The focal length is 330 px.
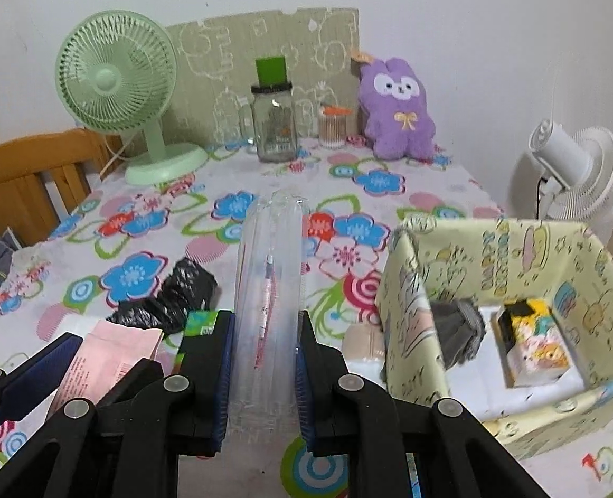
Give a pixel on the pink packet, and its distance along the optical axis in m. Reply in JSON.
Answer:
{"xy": [106, 364], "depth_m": 0.114}

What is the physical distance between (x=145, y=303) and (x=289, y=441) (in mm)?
169

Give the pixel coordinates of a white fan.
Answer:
[576, 174]

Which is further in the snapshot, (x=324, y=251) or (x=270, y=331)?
(x=324, y=251)

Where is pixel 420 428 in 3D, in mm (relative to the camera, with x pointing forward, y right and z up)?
(70, 30, -45)

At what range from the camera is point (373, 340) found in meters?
0.239

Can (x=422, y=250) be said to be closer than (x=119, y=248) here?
Yes

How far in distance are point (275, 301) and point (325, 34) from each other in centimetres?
62.9

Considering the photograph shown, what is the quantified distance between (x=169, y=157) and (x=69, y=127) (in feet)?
1.106

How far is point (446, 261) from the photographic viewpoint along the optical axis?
0.234 m

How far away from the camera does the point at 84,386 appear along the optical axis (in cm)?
10.6

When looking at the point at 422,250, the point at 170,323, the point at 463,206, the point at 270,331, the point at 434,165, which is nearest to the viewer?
the point at 270,331

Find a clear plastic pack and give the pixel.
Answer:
[270,295]

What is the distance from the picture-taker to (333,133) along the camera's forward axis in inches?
23.72

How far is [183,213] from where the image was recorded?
0.441 meters

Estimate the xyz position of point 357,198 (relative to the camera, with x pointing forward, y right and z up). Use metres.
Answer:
(0.450, 0.072, 0.070)

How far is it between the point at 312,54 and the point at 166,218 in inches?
17.20

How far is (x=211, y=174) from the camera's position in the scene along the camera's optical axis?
542 mm

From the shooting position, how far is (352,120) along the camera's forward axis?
2.166 feet

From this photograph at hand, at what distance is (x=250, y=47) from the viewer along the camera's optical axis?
1.840ft
